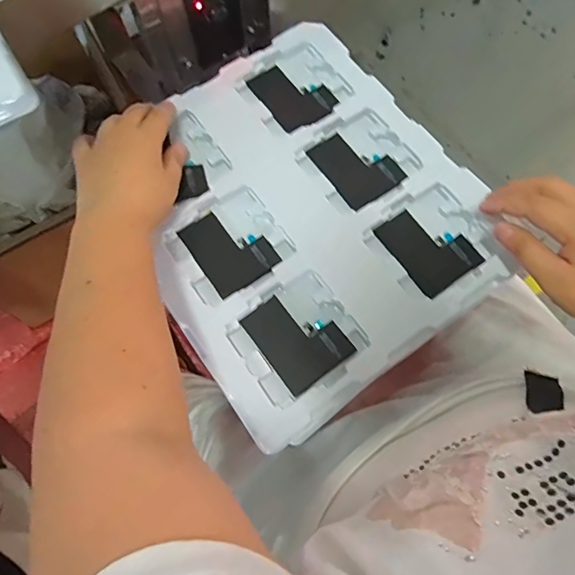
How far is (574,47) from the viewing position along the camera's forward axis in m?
1.286

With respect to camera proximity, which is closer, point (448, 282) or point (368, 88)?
point (448, 282)

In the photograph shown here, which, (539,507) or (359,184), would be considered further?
(359,184)

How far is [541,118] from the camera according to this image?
131.6 centimetres

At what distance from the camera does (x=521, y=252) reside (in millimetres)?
357

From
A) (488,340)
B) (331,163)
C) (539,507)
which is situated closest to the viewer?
(539,507)

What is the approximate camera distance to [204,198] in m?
0.428

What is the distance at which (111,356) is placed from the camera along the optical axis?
9.63 inches

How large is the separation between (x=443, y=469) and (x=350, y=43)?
4.207ft

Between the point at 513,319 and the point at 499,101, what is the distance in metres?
1.019

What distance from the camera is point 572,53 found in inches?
50.53

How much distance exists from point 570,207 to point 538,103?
1168 millimetres

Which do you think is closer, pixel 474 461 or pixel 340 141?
pixel 474 461

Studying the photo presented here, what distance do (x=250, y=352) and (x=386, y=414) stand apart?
14.6 centimetres

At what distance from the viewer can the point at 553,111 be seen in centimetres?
130.7

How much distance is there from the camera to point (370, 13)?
4.198 feet

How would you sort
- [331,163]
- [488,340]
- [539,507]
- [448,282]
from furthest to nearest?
1. [488,340]
2. [331,163]
3. [448,282]
4. [539,507]

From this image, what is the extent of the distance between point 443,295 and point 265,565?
0.281 m

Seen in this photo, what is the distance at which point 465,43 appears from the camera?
132.4cm

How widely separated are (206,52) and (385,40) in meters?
0.939

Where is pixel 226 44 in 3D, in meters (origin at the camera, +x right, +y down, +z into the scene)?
(-0.068, -0.268, 0.531)

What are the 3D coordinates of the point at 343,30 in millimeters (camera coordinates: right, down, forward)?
(148, -676, 1263)

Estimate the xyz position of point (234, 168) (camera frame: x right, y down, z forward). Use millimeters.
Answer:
(-48, -108, 436)
